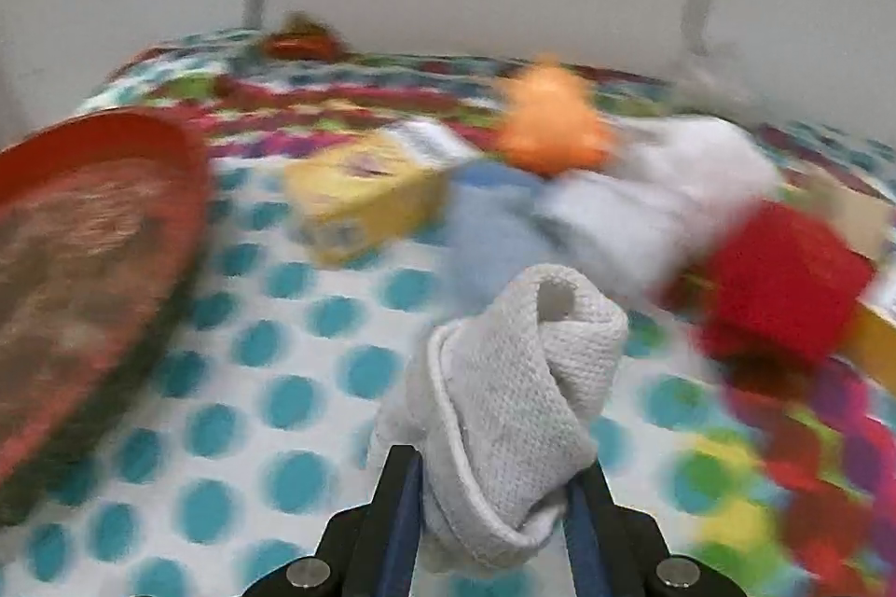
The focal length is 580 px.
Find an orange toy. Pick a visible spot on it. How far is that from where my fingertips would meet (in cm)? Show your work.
Where the fingertips would meet: at (495, 474), depth ≈ 12.9 cm
Orange toy: at (552, 131), depth ≈ 26.3 cm
Ahead = object depth - fingertip depth = 26.3 - 12.9 = 13.4 cm
Right of the fingertips ≈ 2.8 cm
Down from the fingertips ≈ -12.4 cm
Straight-line distance = sqrt(ahead^2 + right^2 + down^2) = sqrt(13.4^2 + 2.8^2 + (-12.4)^2) = 18.5 cm
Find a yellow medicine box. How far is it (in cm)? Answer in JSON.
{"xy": [355, 195], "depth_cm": 24.0}
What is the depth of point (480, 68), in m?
0.392
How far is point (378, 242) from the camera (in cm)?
25.9
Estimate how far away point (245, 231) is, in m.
0.273
